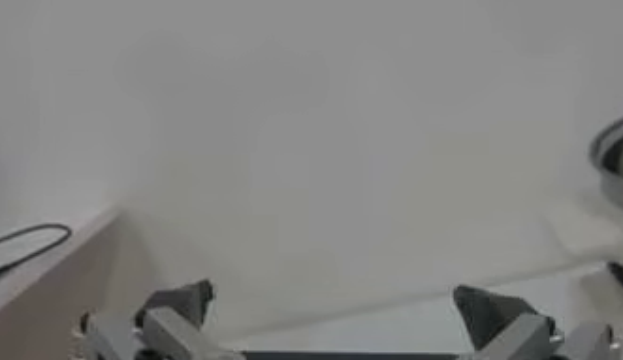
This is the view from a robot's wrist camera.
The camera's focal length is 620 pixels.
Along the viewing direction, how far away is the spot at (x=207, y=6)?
72.8 centimeters
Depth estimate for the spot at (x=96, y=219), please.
75.4 centimeters
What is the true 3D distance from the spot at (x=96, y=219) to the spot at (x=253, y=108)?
23.2 centimeters
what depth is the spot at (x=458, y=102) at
71.0 centimeters
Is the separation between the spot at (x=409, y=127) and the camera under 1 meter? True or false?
true
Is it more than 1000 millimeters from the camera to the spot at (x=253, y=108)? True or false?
false
